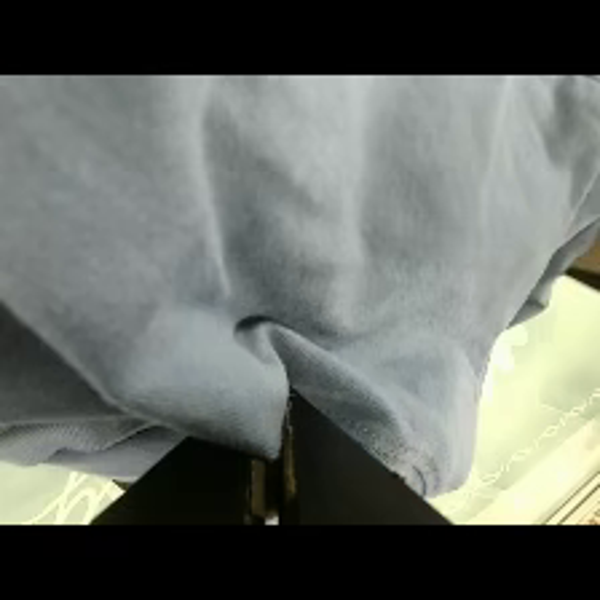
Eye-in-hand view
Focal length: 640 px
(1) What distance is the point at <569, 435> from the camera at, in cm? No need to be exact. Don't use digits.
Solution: forty-three centimetres
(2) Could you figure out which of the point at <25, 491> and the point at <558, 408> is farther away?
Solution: the point at <558, 408>
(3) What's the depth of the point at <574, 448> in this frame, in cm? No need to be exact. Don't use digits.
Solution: forty-four centimetres
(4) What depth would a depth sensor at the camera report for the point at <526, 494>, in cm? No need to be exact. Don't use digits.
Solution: forty-one centimetres
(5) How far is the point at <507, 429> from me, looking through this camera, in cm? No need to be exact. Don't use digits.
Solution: thirty-seven centimetres
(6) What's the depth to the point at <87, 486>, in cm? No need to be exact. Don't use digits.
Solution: nineteen centimetres
